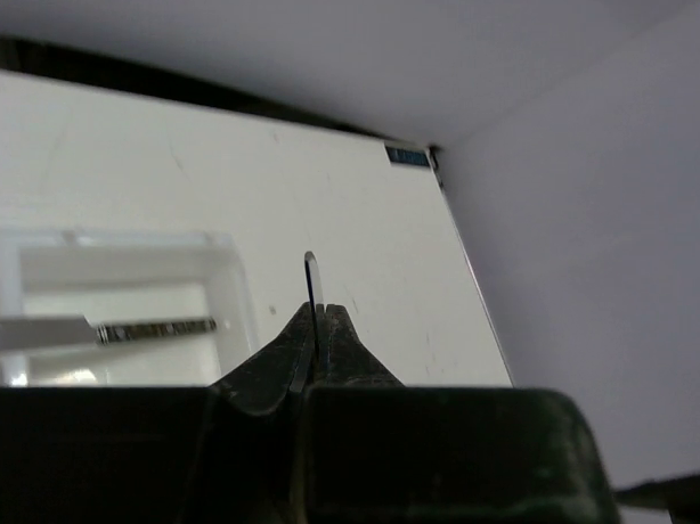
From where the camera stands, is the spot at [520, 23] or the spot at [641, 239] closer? The spot at [520, 23]
